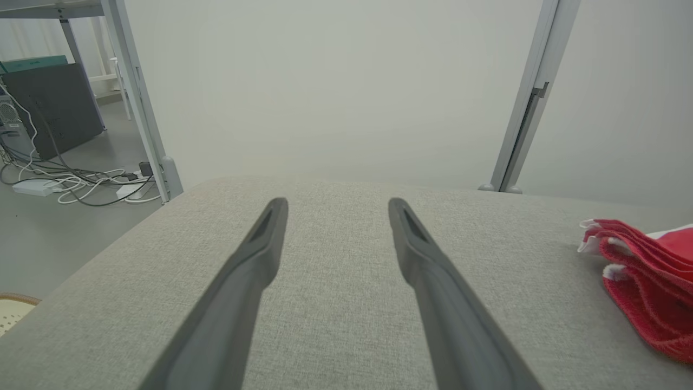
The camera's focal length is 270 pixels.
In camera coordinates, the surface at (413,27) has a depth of 581 mm.
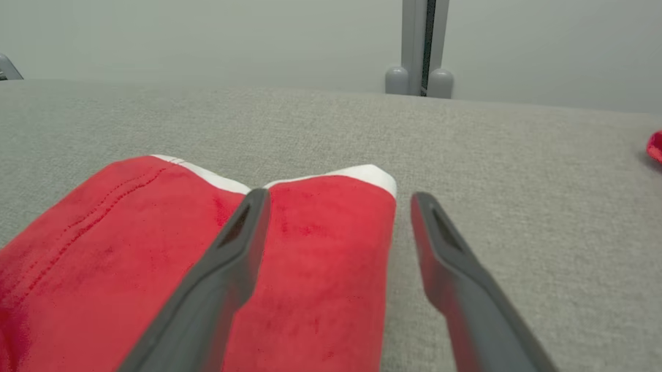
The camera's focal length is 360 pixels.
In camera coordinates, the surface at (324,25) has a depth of 572 mm.
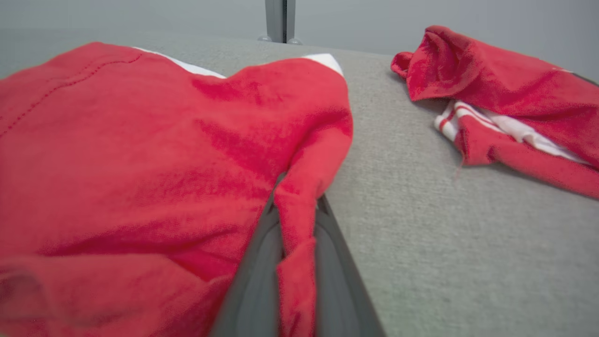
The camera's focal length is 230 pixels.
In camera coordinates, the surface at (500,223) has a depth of 123 mm.
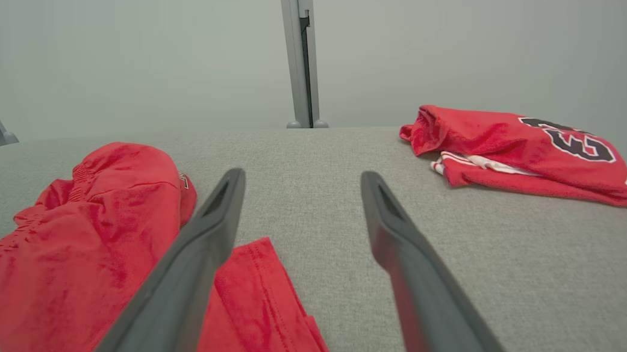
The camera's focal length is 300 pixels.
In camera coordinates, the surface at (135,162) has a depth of 314 mm.
